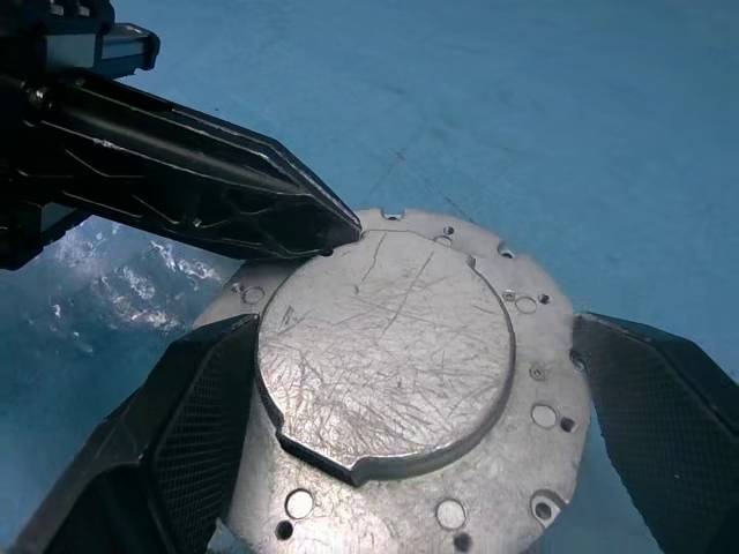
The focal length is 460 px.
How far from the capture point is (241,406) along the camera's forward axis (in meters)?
0.088

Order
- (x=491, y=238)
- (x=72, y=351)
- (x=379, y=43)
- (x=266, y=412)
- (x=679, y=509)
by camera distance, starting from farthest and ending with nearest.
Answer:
(x=379, y=43) > (x=72, y=351) > (x=491, y=238) > (x=266, y=412) > (x=679, y=509)

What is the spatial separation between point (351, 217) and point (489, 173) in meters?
0.119

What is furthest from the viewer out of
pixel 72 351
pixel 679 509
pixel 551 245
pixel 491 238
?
pixel 551 245

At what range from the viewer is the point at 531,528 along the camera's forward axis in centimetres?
7.6

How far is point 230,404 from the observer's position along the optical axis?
83 millimetres

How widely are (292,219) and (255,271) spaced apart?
16mm

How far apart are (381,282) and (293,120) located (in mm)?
161

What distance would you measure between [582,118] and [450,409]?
20.8 centimetres

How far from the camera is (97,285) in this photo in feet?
0.556

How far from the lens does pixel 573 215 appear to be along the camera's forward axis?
7.60 inches

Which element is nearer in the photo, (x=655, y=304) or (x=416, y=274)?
(x=416, y=274)

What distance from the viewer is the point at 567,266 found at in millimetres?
177

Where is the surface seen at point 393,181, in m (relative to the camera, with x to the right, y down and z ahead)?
(0.013, -0.043, 0.206)

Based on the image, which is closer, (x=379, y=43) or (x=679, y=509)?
(x=679, y=509)

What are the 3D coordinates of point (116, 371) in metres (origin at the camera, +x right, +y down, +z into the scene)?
(-0.081, 0.031, 0.148)

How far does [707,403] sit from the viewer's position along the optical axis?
0.063 metres

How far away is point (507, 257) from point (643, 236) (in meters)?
0.109

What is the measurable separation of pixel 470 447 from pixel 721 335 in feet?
0.433

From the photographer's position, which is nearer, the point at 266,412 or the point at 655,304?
the point at 266,412

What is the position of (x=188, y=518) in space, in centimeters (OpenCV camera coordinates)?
(-2.6, 3.6, 6.7)

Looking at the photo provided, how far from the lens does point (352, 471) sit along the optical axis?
0.077 metres

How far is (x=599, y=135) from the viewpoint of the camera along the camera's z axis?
22.5 cm
